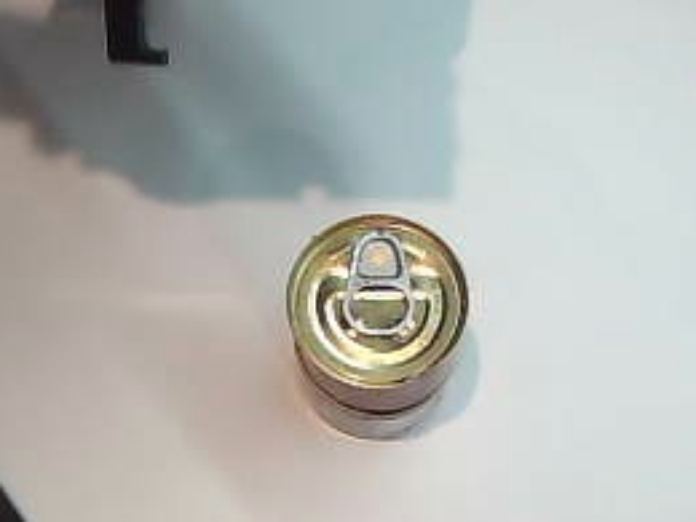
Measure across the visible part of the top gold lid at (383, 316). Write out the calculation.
Physical span: about 5.4 cm
Endpoints: (292, 340), (469, 295)
Apparent span = sqrt((469 - 292)^2 + (340 - 295)^2) = 183 px
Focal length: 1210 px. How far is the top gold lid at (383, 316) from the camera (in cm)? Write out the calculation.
Distance = focal length * physical span / apparent span = 1210 * 5.4 / 183 = 35.7 cm
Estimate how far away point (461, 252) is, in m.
0.439
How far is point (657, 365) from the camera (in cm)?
42.9
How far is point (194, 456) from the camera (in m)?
0.417
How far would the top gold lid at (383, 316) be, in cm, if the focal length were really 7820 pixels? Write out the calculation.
Distance = focal length * physical span / apparent span = 7820 * 5.4 / 183 = 230.8 cm
